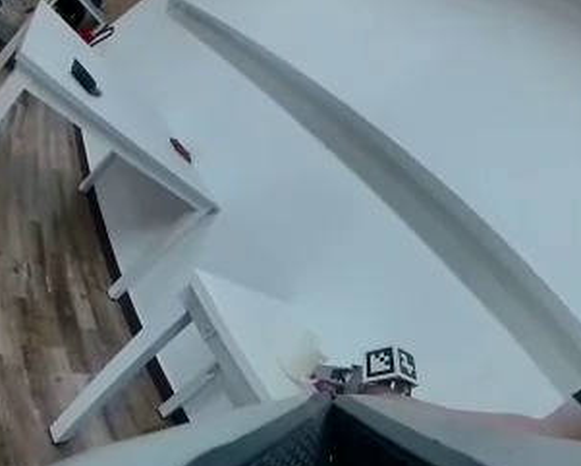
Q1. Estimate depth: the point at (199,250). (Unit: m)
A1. 1.348

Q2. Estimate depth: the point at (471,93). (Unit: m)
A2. 1.038

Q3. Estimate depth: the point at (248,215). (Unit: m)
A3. 1.330

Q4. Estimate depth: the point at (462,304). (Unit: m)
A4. 0.914

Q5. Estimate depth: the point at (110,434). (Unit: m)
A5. 0.828

